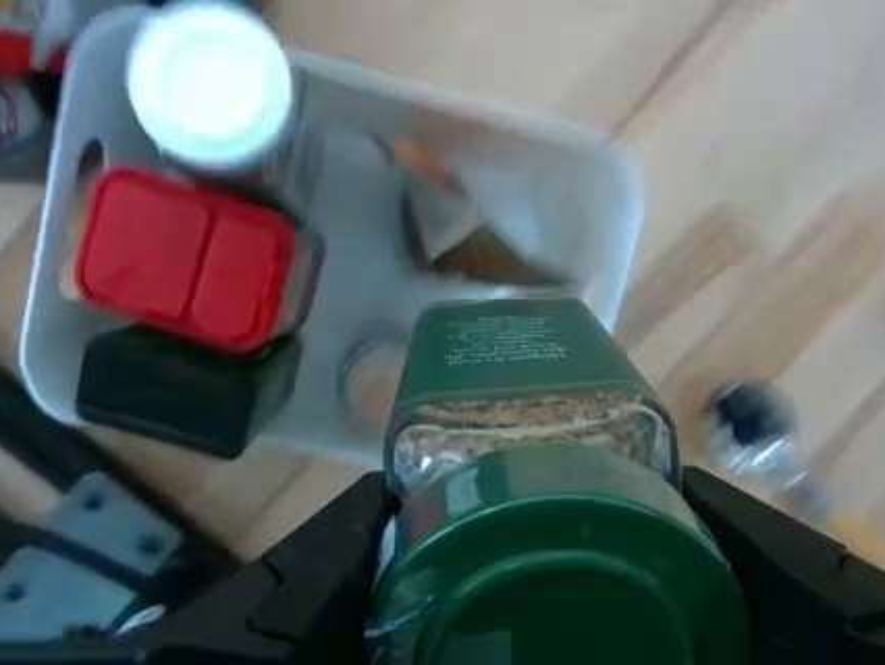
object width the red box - 6.6 cm.
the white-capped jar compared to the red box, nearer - The white-capped jar.
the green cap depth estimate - 7.5 cm.
